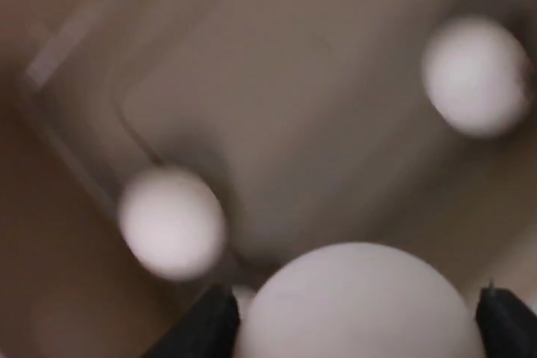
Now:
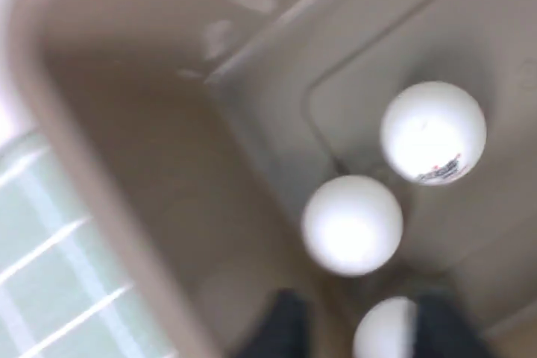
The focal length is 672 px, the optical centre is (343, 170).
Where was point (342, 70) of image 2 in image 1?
[145, 65]
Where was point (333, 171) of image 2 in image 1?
[150, 162]
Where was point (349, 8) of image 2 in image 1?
[143, 5]
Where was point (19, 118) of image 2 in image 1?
out of view
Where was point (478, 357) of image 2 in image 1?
on the gripper
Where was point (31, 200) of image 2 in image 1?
out of view
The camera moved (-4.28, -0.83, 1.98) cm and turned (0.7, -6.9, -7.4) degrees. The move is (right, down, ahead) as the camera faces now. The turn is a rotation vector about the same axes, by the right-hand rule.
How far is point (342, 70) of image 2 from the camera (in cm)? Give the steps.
Same point in image 1: (145, 65)
Lens distortion: small
With the camera's turn undone = (145, 65) rotated by (-0.7, 6.9, 7.4) degrees = (244, 57)
Disparity in x = 244 - 342 = -98 px
Pixels from centre = 244 - 343 = -99 px
Depth = (focal length * move right - pixels from centre * move ahead) / disparity = (672 * (-4.28) - (-99) * 1.98) / (-98) = (-2876.16 - (-196.02)) / (-98) = -2680.14 / (-98) = 27.3 cm
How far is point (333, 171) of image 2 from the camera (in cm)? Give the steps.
Same point in image 1: (150, 162)
Lens distortion: small
With the camera's turn undone = (150, 162) rotated by (-0.7, 6.9, 7.4) degrees = (237, 151)
Disparity in x = 237 - 333 = -96 px
Pixels from centre = 237 - 343 = -106 px
Depth = (focal length * move right - pixels from centre * move ahead) / disparity = (672 * (-4.28) - (-106) * 1.98) / (-96) = (-2876.16 - (-209.88)) / (-96) = -2666.28 / (-96) = 27.8 cm
